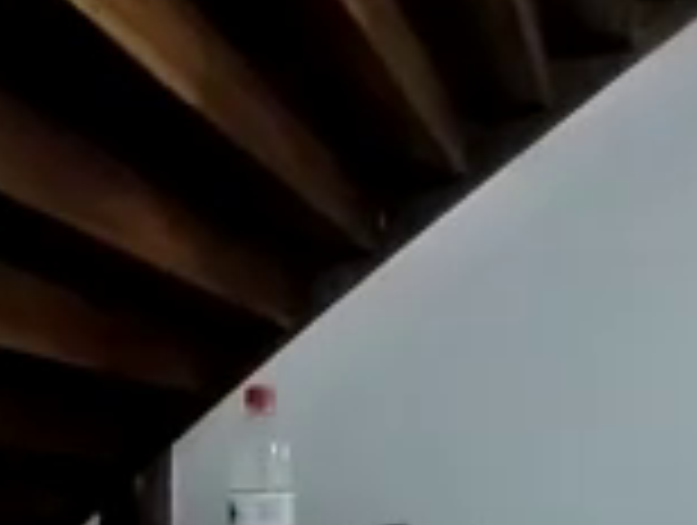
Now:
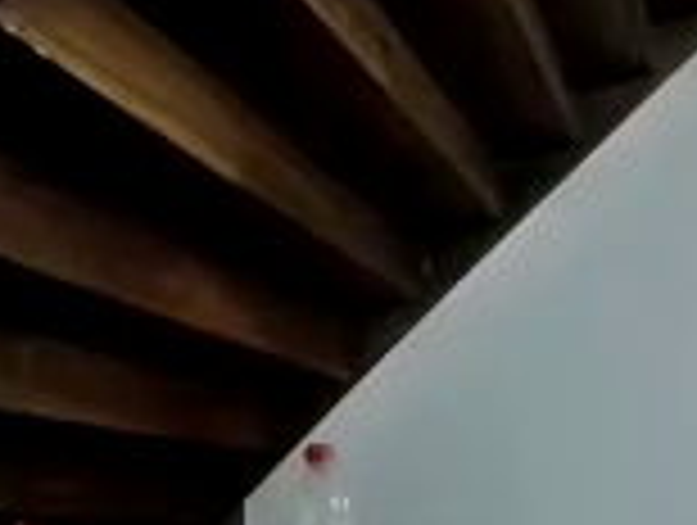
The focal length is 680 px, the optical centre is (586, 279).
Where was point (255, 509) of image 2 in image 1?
[184, 452]
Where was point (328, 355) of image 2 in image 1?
[272, 300]
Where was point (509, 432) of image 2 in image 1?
[450, 395]
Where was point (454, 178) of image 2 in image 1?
[421, 132]
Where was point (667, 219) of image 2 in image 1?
[631, 196]
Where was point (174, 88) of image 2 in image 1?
[142, 1]
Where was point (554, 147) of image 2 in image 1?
[525, 111]
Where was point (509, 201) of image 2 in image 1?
[473, 161]
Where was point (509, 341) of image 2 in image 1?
[459, 303]
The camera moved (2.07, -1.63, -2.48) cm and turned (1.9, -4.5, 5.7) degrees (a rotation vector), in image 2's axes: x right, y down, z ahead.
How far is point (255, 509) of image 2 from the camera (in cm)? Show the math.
Match in image 1: (184, 452)
Lens distortion: too large to triangulate
Depth ≈ 177.3 cm
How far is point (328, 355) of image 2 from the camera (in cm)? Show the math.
Match in image 1: (272, 300)
Lens distortion: too large to triangulate
Depth ≈ 156.9 cm
